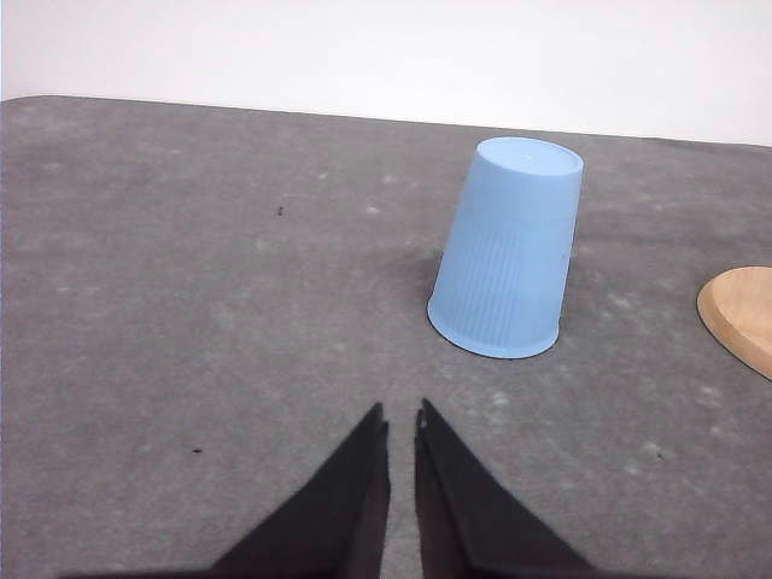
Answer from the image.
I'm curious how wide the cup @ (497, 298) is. Probably around 6.8 cm.
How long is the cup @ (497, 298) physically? I make the cup @ (497, 298) about 12.5 cm.
